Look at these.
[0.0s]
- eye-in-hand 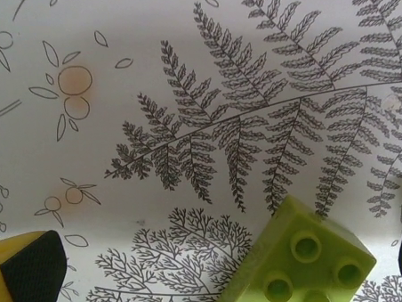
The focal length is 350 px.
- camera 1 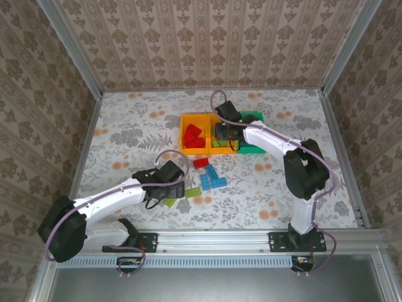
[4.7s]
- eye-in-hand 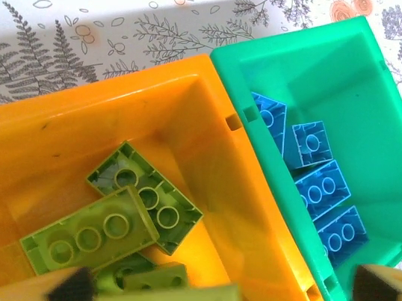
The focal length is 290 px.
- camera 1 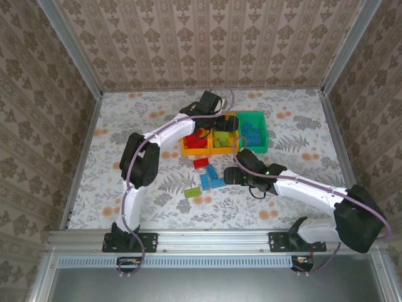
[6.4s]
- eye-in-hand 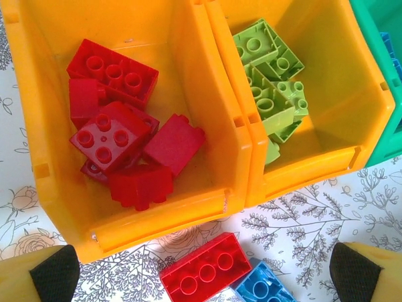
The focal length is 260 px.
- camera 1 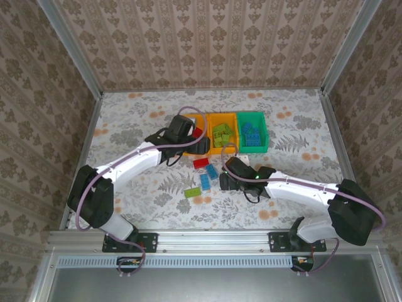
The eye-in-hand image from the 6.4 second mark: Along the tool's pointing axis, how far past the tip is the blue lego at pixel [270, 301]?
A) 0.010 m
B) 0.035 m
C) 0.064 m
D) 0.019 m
C)
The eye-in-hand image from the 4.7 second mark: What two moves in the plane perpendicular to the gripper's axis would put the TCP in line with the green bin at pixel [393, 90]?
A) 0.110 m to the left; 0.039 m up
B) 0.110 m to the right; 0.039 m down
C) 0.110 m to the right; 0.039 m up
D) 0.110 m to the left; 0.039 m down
C)
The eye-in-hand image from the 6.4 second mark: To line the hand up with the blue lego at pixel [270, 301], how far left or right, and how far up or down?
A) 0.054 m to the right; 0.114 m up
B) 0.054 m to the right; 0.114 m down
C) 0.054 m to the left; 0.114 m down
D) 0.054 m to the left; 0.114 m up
B)
